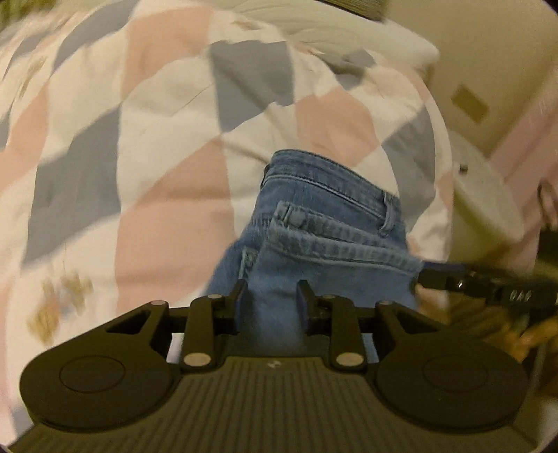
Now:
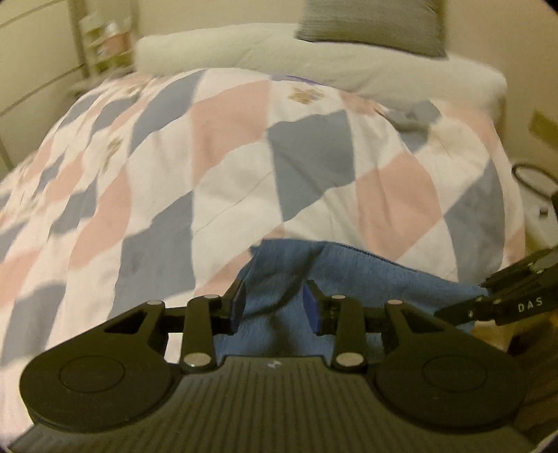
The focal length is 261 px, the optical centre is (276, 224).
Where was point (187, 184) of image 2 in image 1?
[115, 97]
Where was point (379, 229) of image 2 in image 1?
[319, 149]
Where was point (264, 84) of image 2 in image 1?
[206, 9]
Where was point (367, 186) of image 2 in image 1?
[306, 109]
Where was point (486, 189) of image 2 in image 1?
[420, 129]
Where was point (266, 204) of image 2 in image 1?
[203, 116]
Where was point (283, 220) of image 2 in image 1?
[222, 131]
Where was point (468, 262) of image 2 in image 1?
[406, 189]
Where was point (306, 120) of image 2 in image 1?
[248, 43]
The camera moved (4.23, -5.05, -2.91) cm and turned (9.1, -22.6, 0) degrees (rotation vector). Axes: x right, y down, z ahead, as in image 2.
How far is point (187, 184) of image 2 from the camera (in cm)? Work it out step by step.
Same point in image 1: (115, 97)
Lens distortion: too large to triangulate
Depth ≈ 34.6 cm
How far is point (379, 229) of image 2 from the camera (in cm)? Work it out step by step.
Same point in image 1: (319, 149)
Lens distortion: too large to triangulate
Depth ≈ 29.9 cm
